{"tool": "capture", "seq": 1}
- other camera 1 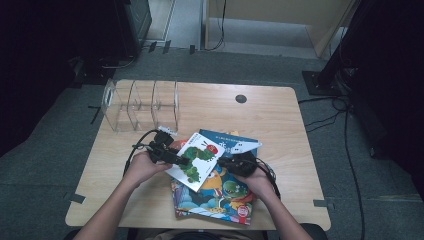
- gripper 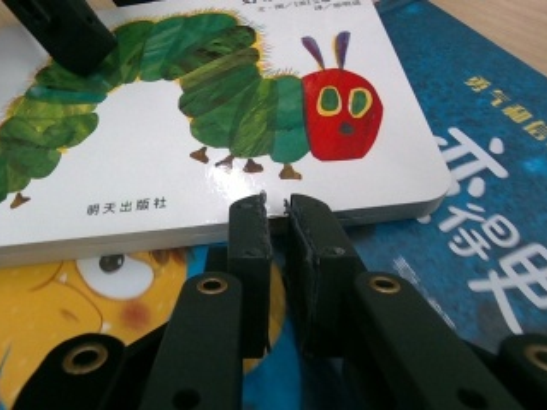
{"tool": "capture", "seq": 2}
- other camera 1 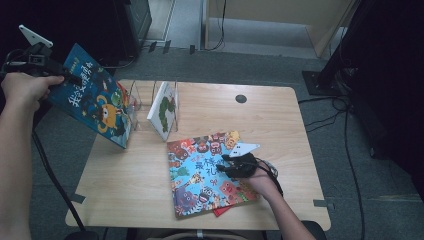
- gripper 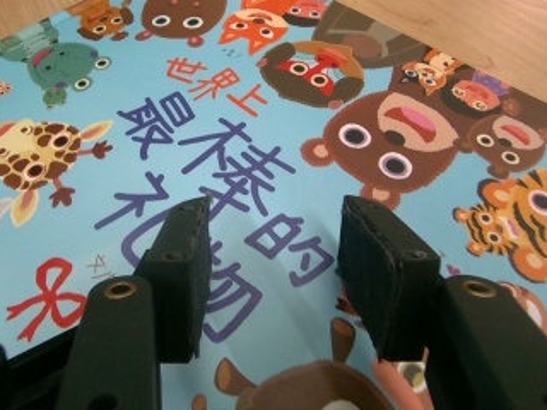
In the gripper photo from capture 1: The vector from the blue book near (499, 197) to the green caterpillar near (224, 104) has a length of 9 centimetres.
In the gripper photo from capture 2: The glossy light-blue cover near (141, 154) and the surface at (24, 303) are 6 centimetres apart.
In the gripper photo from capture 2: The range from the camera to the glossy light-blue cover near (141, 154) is 13 centimetres.
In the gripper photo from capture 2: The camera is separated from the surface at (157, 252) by 7 centimetres.
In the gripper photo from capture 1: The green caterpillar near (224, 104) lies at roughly 12 centimetres from the camera.
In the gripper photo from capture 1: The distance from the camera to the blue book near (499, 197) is 12 centimetres.
